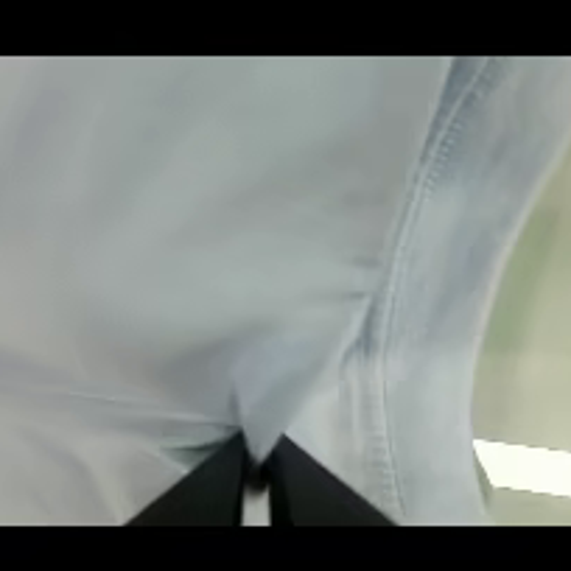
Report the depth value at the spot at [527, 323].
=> 17.1 cm
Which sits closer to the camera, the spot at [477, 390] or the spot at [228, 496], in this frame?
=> the spot at [228, 496]
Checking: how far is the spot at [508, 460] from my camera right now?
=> 19.2 cm
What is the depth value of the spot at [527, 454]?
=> 19.1 cm
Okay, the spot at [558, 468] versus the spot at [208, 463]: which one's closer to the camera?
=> the spot at [208, 463]
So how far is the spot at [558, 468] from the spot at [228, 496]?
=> 10.5 cm
